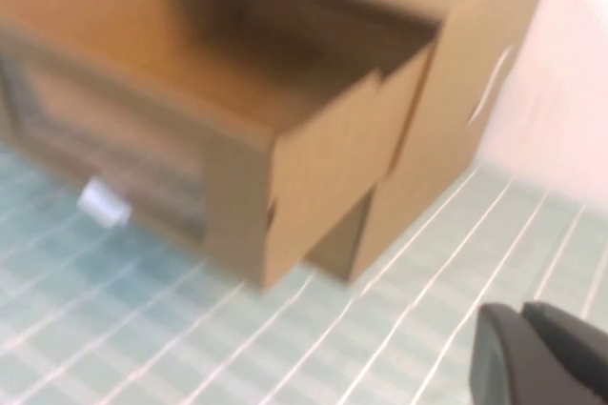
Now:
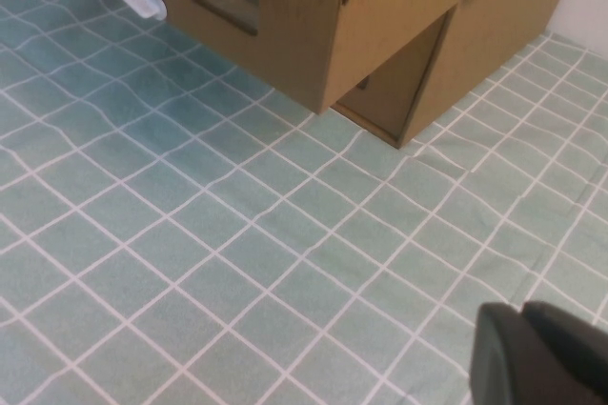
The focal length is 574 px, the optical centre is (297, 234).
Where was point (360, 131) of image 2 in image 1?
[310, 275]
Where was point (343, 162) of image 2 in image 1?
[296, 306]
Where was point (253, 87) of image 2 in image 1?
hidden
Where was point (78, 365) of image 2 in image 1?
out of view
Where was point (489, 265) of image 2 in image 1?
[433, 397]
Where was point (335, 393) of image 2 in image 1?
out of view
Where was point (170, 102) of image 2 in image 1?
[133, 265]
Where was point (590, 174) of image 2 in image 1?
[521, 298]
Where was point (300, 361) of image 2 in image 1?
out of view
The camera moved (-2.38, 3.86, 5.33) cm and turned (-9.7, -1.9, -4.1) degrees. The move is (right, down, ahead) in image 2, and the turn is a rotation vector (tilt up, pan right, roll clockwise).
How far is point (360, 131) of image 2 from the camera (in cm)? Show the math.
Same point in image 1: (310, 275)
Lens distortion: small
Corrected for the turn = (310, 275) rotated by (9.7, 1.9, 4.1) degrees = (330, 179)
Disparity in y = 179 - 131 = 48 px
Pixels from centre = 179 - 234 = -55 px
Depth = (focal length * move down - pixels from centre * move ahead) / disparity = (574 * 3.86 - (-55) * 5.33) / 48 = (2215.64 - (-293.15)) / 48 = 2508.79 / 48 = 52.3 cm
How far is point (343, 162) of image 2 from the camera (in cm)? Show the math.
Same point in image 1: (296, 306)
Lens distortion: small
Corrected for the turn = (296, 306) rotated by (9.7, 1.9, 4.1) degrees = (313, 209)
Disparity in y = 209 - 162 = 47 px
Pixels from centre = 209 - 234 = -25 px
Depth = (focal length * move down - pixels from centre * move ahead) / disparity = (574 * 3.86 - (-25) * 5.33) / 47 = (2215.64 - (-133.25)) / 47 = 2348.89 / 47 = 50.0 cm
